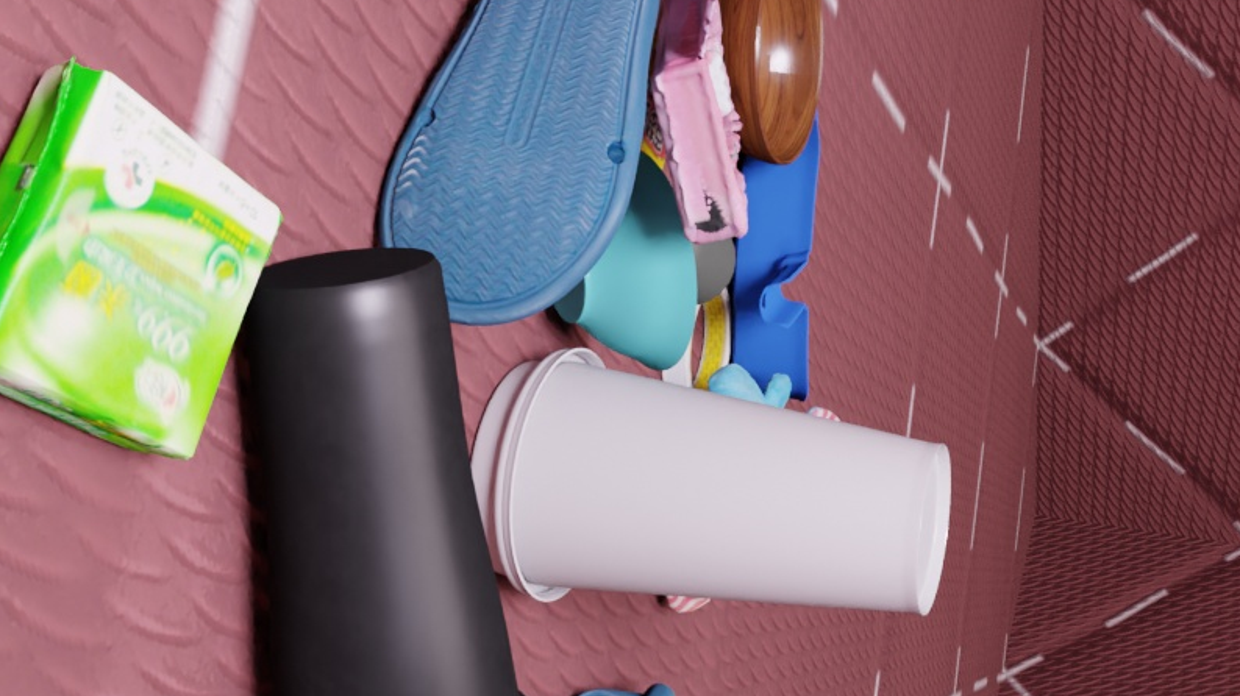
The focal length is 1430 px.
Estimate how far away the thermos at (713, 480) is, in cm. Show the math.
Opposite edges: (472, 471), (951, 486)
Actual span across the view: about 24.1 cm
Span in the image = sqrt((951 - 472)^2 + (486 - 471)^2) = 479 px
Depth = focal length * actual span / span in the image = 1430 * 24.1 / 479 = 71.9 cm
